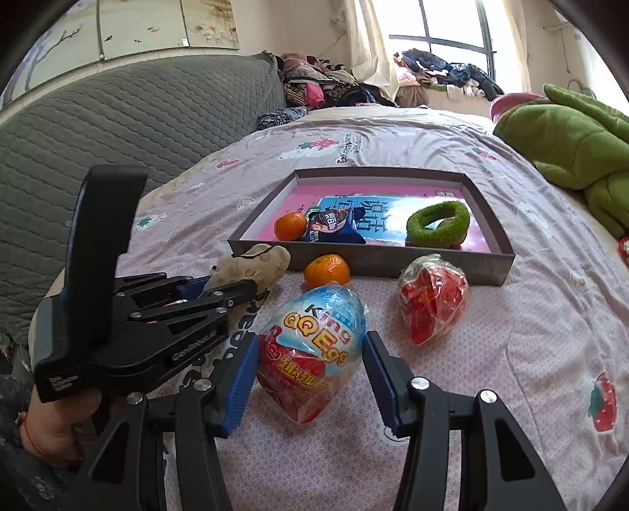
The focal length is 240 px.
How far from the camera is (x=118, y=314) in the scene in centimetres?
10.0

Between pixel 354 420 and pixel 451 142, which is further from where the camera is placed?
pixel 451 142

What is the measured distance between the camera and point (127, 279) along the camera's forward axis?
156 mm

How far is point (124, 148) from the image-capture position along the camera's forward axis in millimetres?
526

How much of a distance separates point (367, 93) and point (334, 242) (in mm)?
2053

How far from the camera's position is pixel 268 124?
3.796 ft

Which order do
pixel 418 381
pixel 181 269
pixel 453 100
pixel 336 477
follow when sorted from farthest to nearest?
pixel 453 100 > pixel 181 269 > pixel 336 477 > pixel 418 381

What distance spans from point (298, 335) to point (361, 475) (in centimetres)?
9.7

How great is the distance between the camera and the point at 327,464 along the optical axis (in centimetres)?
11.3

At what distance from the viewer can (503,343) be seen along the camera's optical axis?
140 mm

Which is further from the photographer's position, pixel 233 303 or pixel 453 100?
pixel 453 100

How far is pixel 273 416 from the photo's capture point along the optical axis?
14.2 cm

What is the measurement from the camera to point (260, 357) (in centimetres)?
11.2

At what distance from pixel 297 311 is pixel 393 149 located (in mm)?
547

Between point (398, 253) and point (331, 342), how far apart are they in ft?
0.416

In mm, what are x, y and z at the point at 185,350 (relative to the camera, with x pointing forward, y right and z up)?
(106, -64, -38)

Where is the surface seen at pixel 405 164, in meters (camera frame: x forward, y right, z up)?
(0.440, 0.194, 0.231)
